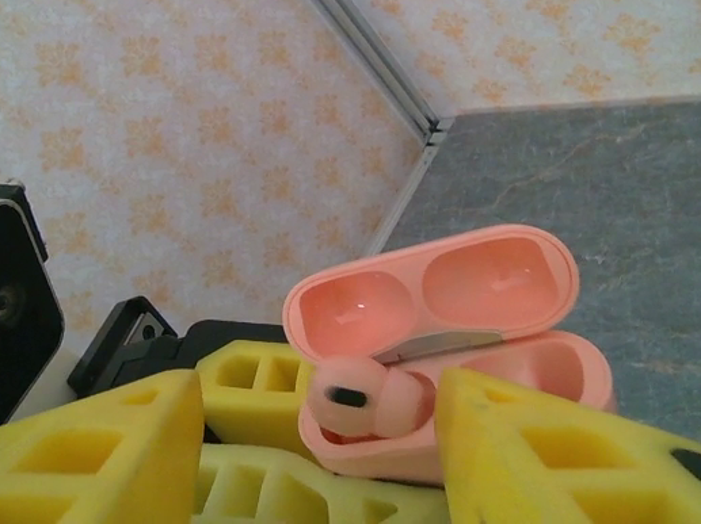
Rotating the picture 90 degrees counterclockwise, which would sit farther right, the pink lid at (498,280) or the pink earbud at (359,398)?
Answer: the pink earbud
If the photo is rotated 180 degrees, on which side of the pink lid at (498,280) does the pink earbud at (359,398) appear, left or right?
Answer: right
If an outpainting tool extended the scene outward past the pink lid at (498,280), away from the pink earbud at (359,398), which border would grow, left or right?
Answer: right
